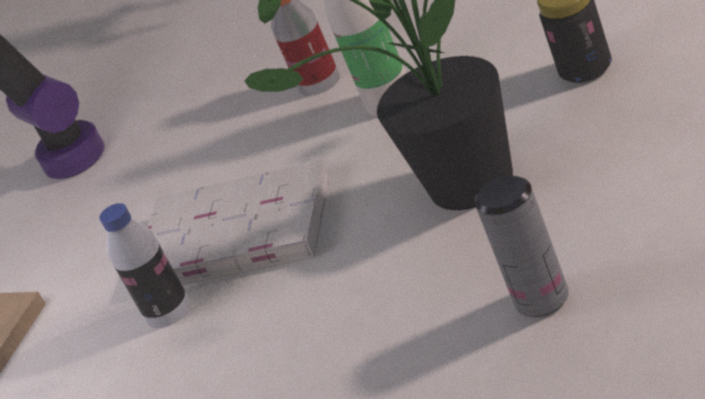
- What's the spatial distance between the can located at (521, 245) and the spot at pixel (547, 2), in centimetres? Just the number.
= 39
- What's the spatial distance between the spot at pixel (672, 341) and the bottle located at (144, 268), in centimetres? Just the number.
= 55
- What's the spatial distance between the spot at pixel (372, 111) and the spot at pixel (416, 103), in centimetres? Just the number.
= 24
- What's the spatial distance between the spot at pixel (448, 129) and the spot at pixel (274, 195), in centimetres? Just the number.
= 27
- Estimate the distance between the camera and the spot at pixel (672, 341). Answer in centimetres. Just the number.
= 136
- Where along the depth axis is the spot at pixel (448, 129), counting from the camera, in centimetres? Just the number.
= 153
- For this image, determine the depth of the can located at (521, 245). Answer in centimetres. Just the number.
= 139
